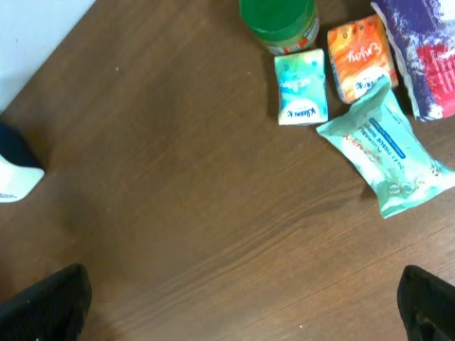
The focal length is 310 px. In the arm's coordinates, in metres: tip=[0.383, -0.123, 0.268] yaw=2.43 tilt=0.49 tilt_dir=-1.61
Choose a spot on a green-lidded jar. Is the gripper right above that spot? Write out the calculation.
Green-lidded jar: at (282, 20)
Going straight down, the gripper lands at: (317, 188)
Error right in the image ≈ -0.025 m
Error up in the image ≈ 0.157 m
Image right, in the arm's axes = (cos(yaw), sin(yaw)) = (cos(2.43), sin(2.43)) = (-0.757, 0.653)
Image up, in the arm's axes = (-sin(yaw), cos(yaw)) = (-0.653, -0.757)
Move = error right · image right + error up · image up = -0.025 · (-0.757, 0.653) + 0.157 · (-0.653, -0.757) = (-0.084, -0.135) m
New position = tip + move = (0.383, -0.123) + (-0.084, -0.135) = (0.299, -0.258) m
Length of the move = √((-0.084)² + (-0.135)²) = 0.159 m
Lined up (within 0.02 m)? 0.159 ≥ 0.02, so no
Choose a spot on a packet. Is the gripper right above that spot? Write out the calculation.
Packet: at (371, 134)
Going straight down, the gripper lands at: (317, 188)
Error right in the image ≈ 0.053 m
Error up in the image ≈ 0.059 m
Image right, in the arm's axes = (cos(yaw), sin(yaw)) = (cos(2.43), sin(2.43)) = (-0.757, 0.653)
Image up, in the arm's axes = (-sin(yaw), cos(yaw)) = (-0.653, -0.757)
Move = error right · image right + error up · image up = 0.053 · (-0.757, 0.653) + 0.059 · (-0.653, -0.757) = (-0.079, -0.010) m
New position = tip + move = (0.383, -0.123) + (-0.079, -0.010) = (0.304, -0.133) m
Length of the move = √((-0.079)² + (-0.010)²) = 0.080 m
Lined up (within 0.02 m)? 0.080 ≥ 0.02, so no
